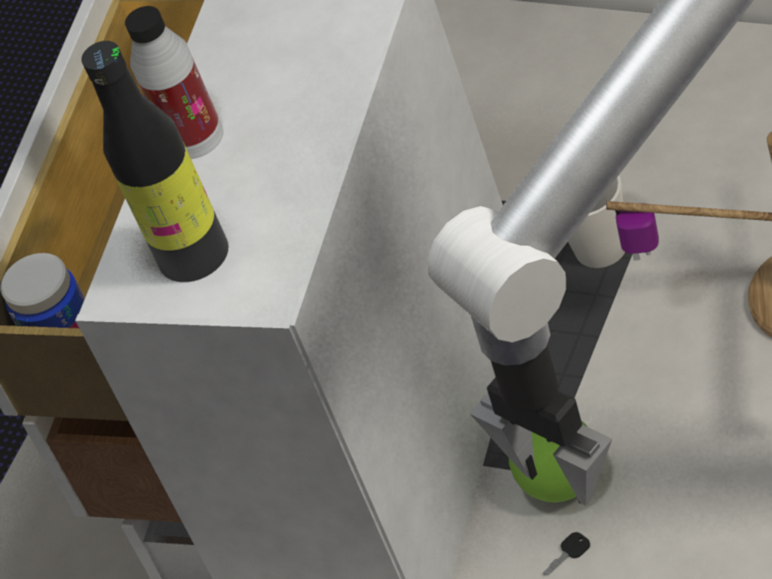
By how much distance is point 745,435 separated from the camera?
8.319ft

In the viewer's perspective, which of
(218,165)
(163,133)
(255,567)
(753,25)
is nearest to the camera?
(163,133)

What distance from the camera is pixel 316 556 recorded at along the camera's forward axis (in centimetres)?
240.0

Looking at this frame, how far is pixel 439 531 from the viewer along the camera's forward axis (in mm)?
2479

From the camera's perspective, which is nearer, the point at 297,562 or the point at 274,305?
the point at 274,305

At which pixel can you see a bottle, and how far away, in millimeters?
[154,172], 2107 millimeters

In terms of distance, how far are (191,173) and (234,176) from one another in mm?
130

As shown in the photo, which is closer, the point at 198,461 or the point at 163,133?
the point at 163,133

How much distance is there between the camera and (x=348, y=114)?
2279 mm

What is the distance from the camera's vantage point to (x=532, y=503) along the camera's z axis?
100.28 inches

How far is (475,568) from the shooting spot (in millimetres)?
2516

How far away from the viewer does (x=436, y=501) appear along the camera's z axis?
2.470 metres

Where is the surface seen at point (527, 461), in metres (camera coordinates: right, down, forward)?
(0.108, 0.131, 2.085)

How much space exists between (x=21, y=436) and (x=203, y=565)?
4.505 ft

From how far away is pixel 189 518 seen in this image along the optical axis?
7.880ft

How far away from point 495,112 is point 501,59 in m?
0.080

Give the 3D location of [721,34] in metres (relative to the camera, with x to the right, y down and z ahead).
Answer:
(0.230, -0.175, 1.879)

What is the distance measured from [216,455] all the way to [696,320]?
0.563 meters
